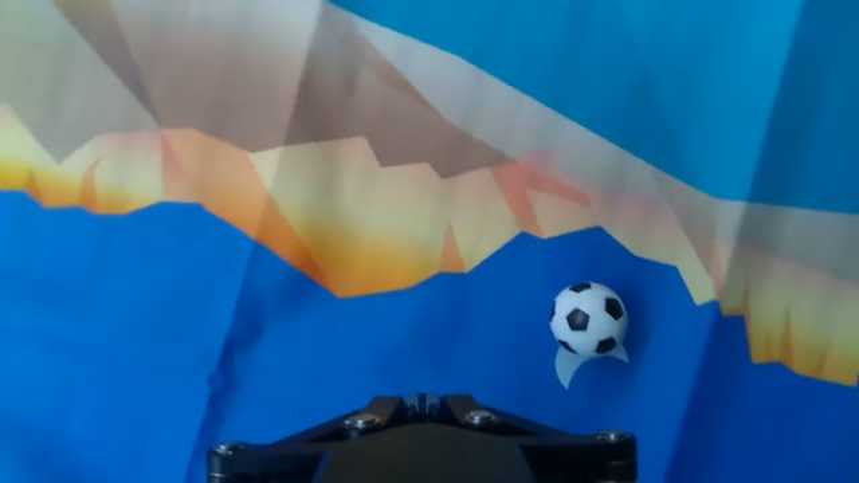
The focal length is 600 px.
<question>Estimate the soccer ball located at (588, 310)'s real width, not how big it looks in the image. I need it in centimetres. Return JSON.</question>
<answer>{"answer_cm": 3.4}</answer>
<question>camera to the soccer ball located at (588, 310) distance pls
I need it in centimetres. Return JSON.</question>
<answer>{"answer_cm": 27.4}</answer>
